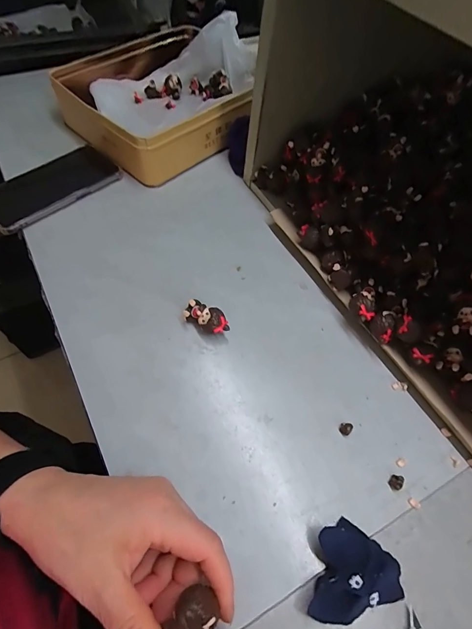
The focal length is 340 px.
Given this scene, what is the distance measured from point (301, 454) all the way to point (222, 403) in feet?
0.256

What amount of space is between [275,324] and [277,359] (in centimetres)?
3.9

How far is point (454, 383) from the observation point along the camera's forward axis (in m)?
0.297

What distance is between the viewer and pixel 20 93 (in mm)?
515

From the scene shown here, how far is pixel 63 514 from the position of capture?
6.99 inches

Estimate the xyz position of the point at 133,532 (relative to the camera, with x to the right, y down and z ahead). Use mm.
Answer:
(-58, 123, 176)

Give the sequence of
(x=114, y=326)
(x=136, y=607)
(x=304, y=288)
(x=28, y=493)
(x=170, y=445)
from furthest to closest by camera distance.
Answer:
(x=304, y=288) → (x=114, y=326) → (x=170, y=445) → (x=28, y=493) → (x=136, y=607)

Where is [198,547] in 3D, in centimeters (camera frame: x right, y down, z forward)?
(-2.2, 13.5, 18.3)

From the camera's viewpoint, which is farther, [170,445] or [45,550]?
[170,445]

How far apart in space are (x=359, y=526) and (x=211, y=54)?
23.90 inches

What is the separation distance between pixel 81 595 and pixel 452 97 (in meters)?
0.569

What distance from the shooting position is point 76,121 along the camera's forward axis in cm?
44.8

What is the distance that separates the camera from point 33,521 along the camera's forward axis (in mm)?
177

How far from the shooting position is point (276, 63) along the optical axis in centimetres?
35.3

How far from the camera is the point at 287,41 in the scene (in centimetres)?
34.6

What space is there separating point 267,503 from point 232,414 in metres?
0.074

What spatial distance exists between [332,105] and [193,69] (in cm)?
22.0

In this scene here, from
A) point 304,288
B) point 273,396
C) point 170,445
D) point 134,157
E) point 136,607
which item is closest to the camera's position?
point 136,607

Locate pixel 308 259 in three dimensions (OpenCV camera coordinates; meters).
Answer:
(0.078, -0.058, 0.376)

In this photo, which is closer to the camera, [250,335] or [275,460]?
[275,460]

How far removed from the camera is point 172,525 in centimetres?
18.3

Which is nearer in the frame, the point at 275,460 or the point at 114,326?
the point at 275,460

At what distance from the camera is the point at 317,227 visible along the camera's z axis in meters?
0.360
